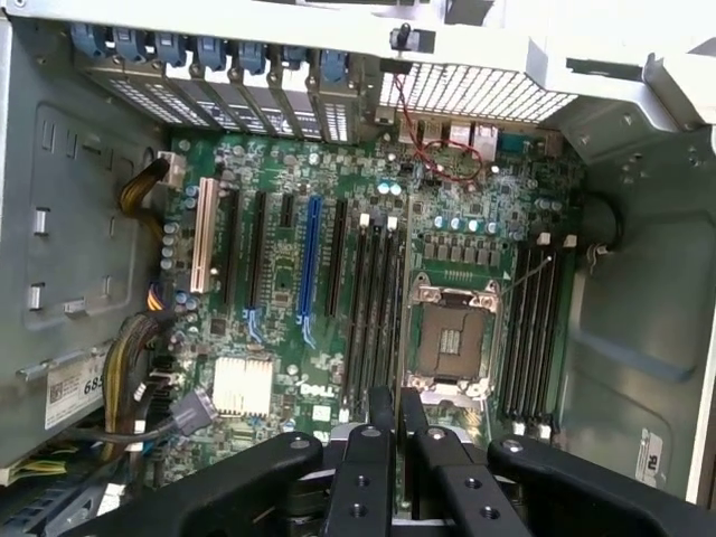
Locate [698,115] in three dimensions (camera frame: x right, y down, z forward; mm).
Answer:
(155, -72, 198)

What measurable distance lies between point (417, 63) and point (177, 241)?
232mm

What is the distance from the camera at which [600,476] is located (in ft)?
0.291

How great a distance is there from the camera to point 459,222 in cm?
33.4

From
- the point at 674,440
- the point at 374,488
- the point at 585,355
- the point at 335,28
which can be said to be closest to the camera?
the point at 374,488

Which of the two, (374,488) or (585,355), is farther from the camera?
(585,355)

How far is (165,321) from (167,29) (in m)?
0.174

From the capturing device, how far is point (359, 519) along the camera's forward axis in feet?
0.241

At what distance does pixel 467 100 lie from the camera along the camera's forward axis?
25.7 centimetres

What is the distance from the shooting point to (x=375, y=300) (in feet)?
1.127

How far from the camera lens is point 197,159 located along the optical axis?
0.339m

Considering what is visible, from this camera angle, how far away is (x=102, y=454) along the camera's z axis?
28.5 centimetres

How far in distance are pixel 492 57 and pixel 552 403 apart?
27.6 cm

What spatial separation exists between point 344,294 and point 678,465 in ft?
0.756

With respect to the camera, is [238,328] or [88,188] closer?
[88,188]

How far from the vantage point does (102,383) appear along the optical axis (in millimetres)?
268

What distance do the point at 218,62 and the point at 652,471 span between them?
327mm

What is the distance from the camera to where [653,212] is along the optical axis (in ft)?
0.866

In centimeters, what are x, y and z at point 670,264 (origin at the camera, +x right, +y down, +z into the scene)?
(18.0, -0.5, 24.9)

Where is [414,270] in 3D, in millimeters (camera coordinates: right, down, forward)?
(45, -3, 345)

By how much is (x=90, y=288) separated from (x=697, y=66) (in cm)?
34.1

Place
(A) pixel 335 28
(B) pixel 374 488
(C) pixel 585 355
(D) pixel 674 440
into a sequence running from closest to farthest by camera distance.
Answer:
(B) pixel 374 488, (A) pixel 335 28, (D) pixel 674 440, (C) pixel 585 355
